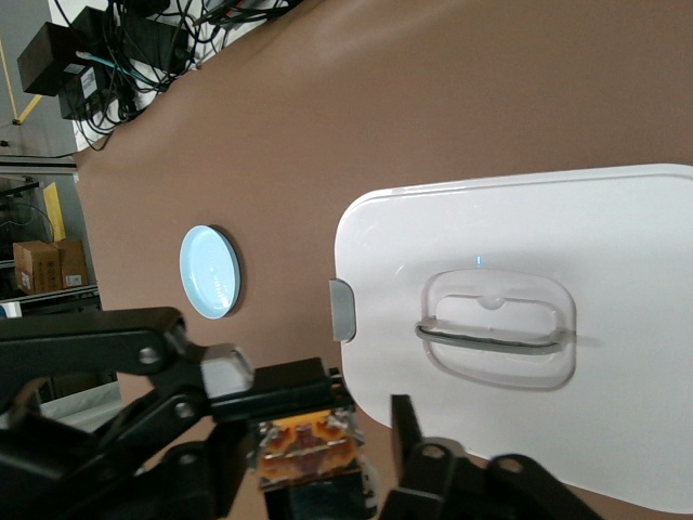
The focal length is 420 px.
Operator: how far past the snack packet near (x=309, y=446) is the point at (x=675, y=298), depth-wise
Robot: 0.137m
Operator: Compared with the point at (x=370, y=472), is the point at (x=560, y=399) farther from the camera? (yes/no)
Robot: yes
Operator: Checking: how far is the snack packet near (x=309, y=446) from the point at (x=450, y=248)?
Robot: 0.257m
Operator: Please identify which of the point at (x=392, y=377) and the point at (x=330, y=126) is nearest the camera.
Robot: the point at (x=392, y=377)
